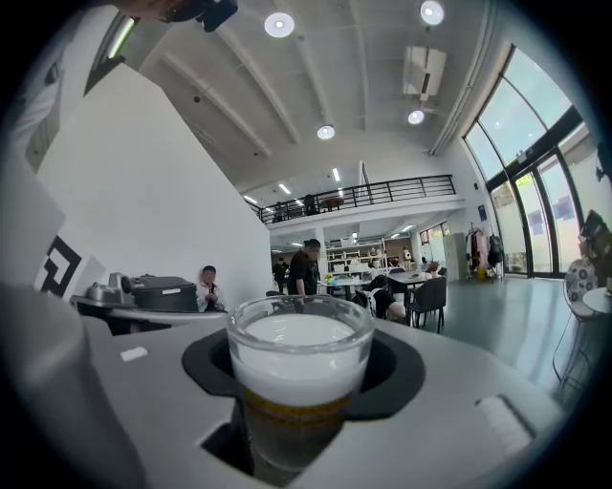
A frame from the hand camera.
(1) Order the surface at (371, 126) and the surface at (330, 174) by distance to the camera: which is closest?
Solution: the surface at (371, 126)
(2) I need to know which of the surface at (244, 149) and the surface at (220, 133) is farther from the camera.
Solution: the surface at (244, 149)
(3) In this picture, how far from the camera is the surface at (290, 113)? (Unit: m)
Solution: 3.57 metres
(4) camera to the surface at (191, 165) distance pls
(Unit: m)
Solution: 1.52 metres
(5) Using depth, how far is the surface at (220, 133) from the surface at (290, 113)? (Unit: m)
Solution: 2.46 metres
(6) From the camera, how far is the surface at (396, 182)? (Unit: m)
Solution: 4.07 metres
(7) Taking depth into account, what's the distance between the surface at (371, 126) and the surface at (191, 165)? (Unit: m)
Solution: 5.29 metres
